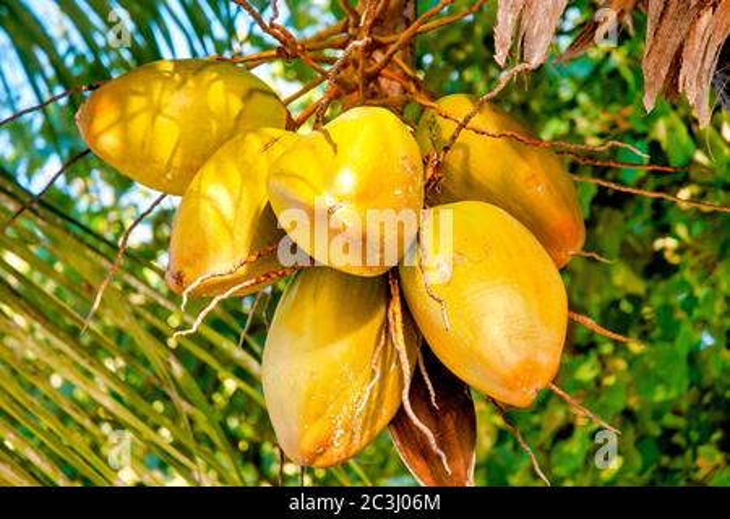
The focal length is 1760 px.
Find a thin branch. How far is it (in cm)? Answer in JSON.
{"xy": [536, 141], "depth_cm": 202.7}
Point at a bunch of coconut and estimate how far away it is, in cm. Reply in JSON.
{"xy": [351, 240], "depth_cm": 186.0}
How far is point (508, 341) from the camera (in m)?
1.852
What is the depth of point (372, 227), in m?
1.860
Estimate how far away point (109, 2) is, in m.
2.557
